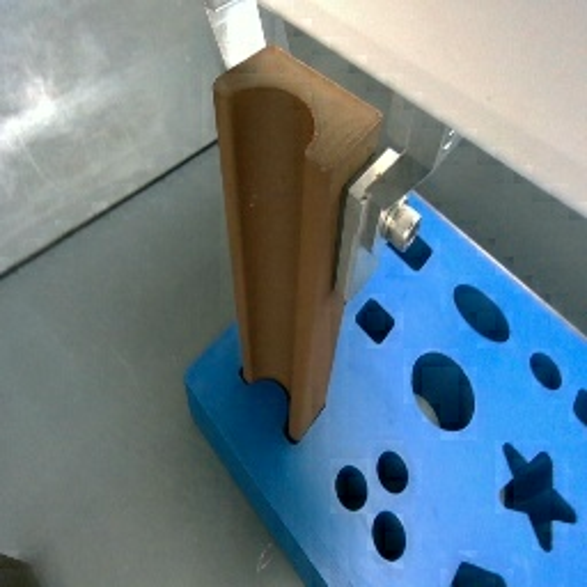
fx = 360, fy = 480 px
> Given pixel <129, 370> and pixel <189, 108>, return the one closer to the camera.
pixel <129, 370>
> does pixel <542, 161> sit closer to the lens than pixel <196, 434> does
yes
> How far do you reckon pixel <196, 434> is from pixel <97, 439>? No need to be exact. Spell it out.
sixty-seven millimetres
> what is distance between pixel <542, 161> and pixel <331, 544>
No need to be exact. Spell it out.
one hundred seventy-one millimetres
